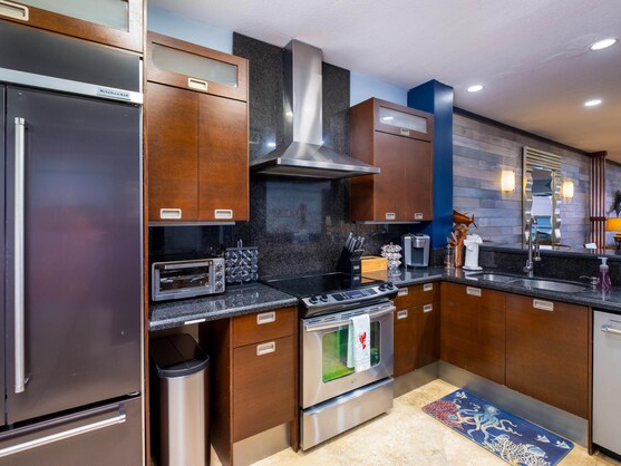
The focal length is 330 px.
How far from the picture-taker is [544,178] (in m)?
5.11

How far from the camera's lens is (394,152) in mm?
2950

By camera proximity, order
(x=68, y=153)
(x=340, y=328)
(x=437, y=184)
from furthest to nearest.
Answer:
(x=437, y=184), (x=340, y=328), (x=68, y=153)

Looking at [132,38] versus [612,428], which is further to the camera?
[612,428]

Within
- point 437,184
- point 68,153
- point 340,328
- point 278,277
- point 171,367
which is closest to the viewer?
point 68,153

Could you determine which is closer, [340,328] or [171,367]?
[171,367]

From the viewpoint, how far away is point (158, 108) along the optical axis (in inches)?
72.9

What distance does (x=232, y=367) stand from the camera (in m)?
1.79

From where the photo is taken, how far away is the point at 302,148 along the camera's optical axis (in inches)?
97.2

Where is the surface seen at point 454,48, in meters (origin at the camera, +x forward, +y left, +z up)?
(2.64, -1.18, 1.50)

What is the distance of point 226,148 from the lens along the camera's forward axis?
2.07 meters

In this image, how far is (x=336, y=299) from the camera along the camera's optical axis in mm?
2062

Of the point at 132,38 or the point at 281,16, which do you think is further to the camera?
the point at 281,16

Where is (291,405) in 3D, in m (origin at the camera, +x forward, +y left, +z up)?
(1.99, 0.11, -1.05)

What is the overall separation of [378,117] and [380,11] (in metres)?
0.83

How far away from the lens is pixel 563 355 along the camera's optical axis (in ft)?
6.67

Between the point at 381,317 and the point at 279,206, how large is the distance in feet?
3.84

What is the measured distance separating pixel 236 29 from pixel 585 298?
9.68 ft

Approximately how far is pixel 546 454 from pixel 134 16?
10.5 feet

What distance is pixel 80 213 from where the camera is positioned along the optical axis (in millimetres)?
1332

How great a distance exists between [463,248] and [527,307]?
3.68 ft

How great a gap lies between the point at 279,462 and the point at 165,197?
1.68 m

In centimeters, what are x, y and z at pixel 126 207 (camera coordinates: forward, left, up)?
(141, 78, 11)
